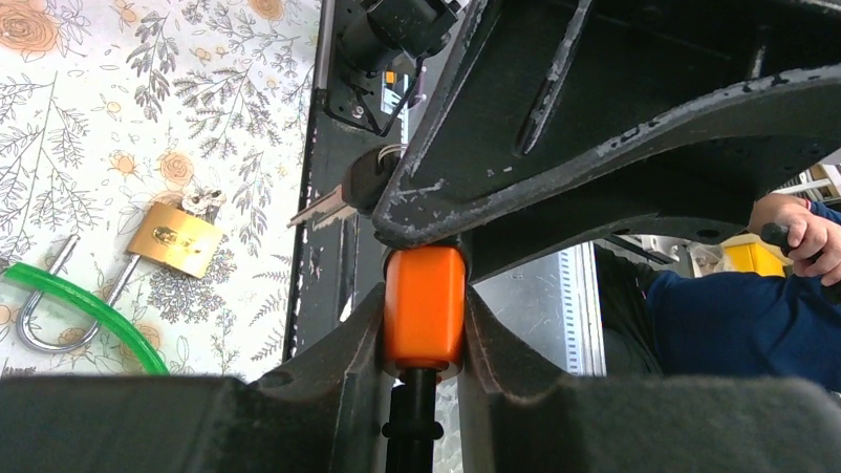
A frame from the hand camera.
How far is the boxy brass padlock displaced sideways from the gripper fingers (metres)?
Roughly 0.201 m to the left.
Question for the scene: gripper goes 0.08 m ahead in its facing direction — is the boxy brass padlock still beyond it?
Yes.
